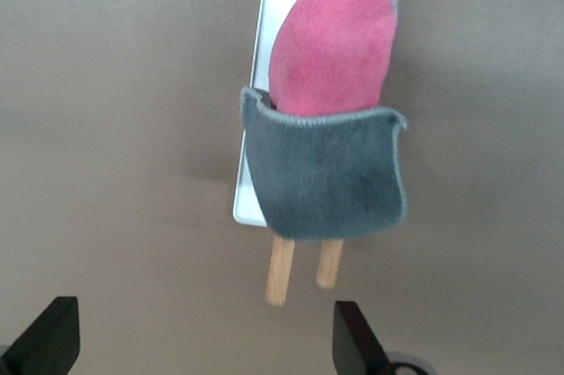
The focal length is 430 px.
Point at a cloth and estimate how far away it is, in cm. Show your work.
Position in the image: (330, 110)
Endpoints: (277, 36), (391, 55)
Size in the image = sqrt((391 - 277)**2 + (55 - 36)**2) = 116 px
Actual size ~ 7.2 cm
Depth = focal length * actual size / size in the image = 430 * 7.2 / 116 = 26.7 cm
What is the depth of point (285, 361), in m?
0.479
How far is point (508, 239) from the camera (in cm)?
42.1
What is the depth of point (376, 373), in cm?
11.0
